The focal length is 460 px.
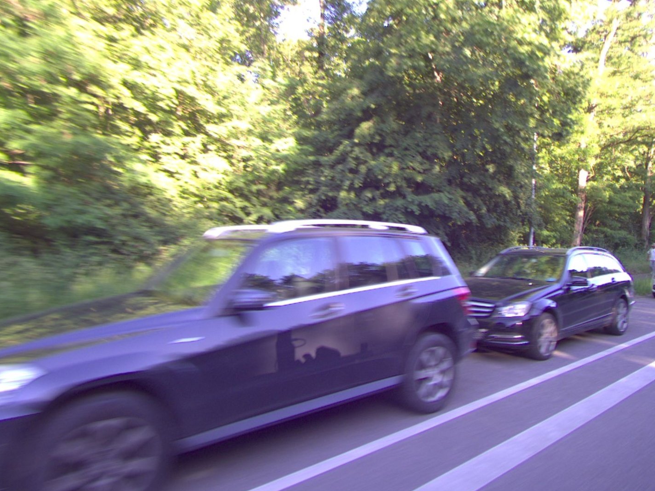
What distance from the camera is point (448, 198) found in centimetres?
1395

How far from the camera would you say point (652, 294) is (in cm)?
1408

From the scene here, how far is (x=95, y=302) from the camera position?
3054 millimetres

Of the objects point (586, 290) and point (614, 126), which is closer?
point (586, 290)

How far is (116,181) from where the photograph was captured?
1164 cm

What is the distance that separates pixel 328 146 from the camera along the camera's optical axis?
54.2 feet

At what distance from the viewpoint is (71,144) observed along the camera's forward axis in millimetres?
8933

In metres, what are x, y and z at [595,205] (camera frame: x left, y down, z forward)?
(-16.87, -2.45, 28.61)

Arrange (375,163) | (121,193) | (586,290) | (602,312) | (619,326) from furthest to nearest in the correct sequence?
(375,163), (121,193), (619,326), (602,312), (586,290)

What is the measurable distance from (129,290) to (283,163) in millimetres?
12404

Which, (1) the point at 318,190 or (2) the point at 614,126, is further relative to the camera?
(2) the point at 614,126

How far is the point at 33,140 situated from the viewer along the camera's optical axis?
8568 millimetres

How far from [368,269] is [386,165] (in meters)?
9.62

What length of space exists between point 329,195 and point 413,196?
11.2ft

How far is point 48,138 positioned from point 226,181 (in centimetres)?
667

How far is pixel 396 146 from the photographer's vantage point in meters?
14.3

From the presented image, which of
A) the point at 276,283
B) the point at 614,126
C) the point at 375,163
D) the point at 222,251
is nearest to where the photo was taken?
the point at 222,251

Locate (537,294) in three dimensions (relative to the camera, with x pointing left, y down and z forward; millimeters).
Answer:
(-2789, 627, 6047)

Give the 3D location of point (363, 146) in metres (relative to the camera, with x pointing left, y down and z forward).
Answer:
(-1.07, -2.89, 13.89)

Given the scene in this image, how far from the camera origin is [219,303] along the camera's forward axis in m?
4.52

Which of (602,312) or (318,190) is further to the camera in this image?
(318,190)

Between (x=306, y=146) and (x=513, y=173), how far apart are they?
6913 mm

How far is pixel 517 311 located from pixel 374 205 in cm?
883
